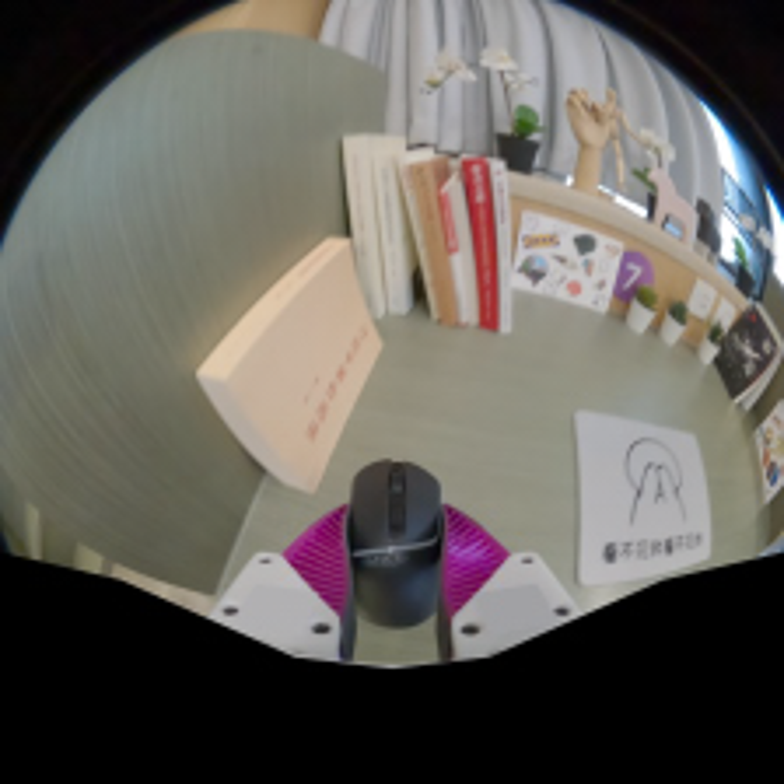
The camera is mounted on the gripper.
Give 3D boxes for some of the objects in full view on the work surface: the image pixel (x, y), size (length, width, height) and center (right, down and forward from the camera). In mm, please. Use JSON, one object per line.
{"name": "white book", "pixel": [288, 376], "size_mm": [204, 55, 144], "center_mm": [-67, -28, 275]}

